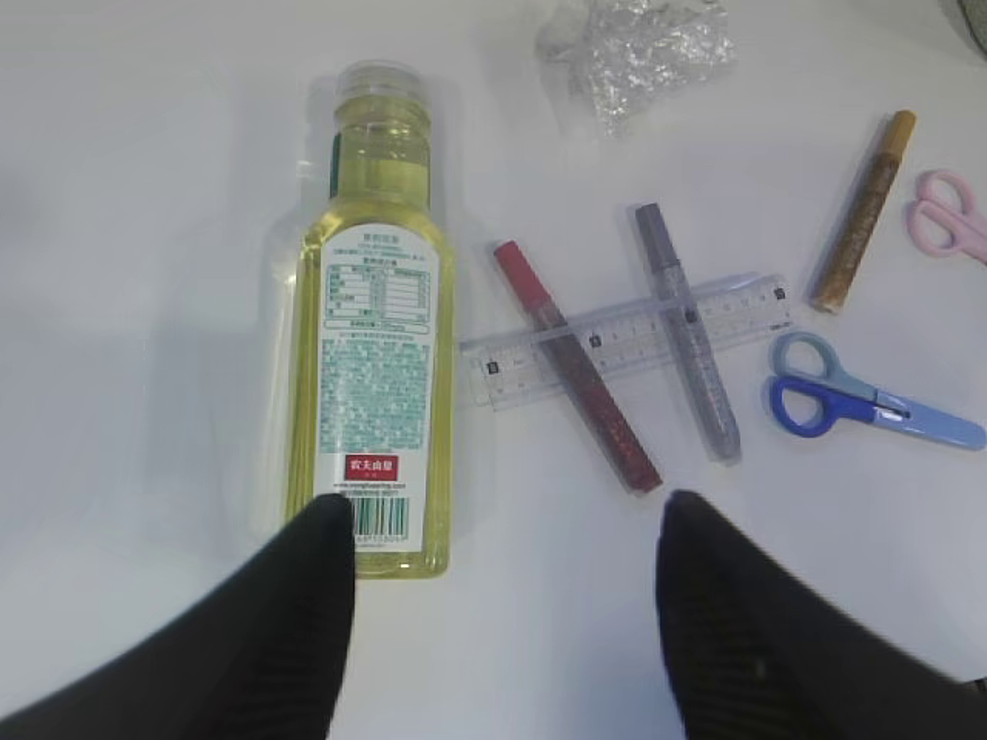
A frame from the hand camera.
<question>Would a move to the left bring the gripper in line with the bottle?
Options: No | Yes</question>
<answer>Yes</answer>
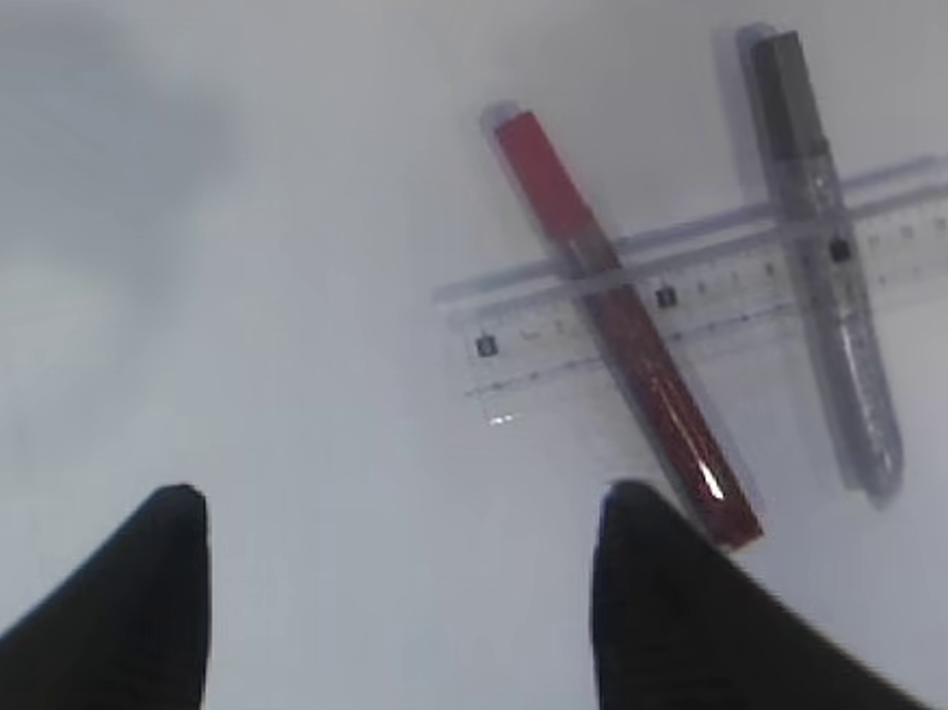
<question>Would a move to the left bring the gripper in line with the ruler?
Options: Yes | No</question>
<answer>No</answer>
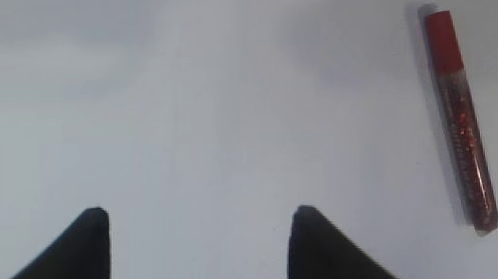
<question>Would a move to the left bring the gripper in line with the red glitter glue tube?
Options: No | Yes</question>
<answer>No</answer>
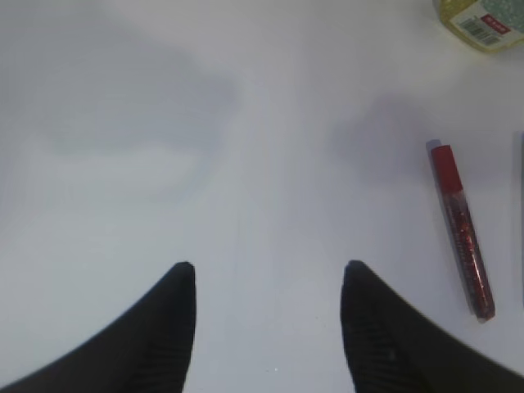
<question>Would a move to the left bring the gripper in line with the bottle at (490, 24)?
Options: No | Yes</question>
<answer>No</answer>
